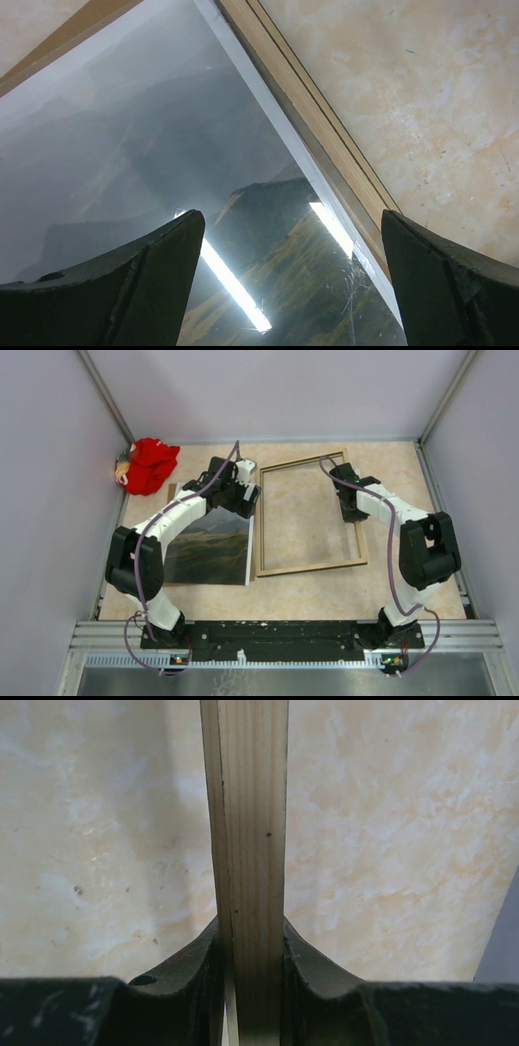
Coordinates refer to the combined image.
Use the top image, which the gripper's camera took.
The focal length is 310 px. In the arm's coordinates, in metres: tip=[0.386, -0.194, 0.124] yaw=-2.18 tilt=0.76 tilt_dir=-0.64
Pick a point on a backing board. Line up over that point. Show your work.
Backing board: pixel (60, 43)
Going straight down, the gripper lands at: (287, 183)
Gap right in the picture ≈ -0.167 m
Gap up in the picture ≈ 0.105 m
Picture right, in the arm's axes = (cos(yaw), sin(yaw)) = (cos(-2.18), sin(-2.18)) = (-0.572, -0.820)
Picture up, in the arm's axes = (-sin(yaw), cos(yaw)) = (0.820, -0.572)
Move = gap right × picture right + gap up × picture up = -0.167 × (-0.572, -0.820) + 0.105 × (0.820, -0.572) = (0.182, 0.077) m
New position = tip + move = (0.386, -0.194) + (0.182, 0.077) = (0.568, -0.117) m
Distance to move = √(0.182² + 0.077²) = 0.198 m
Lined up before moving (within 0.02 m)? 0.198 ≥ 0.02, so no
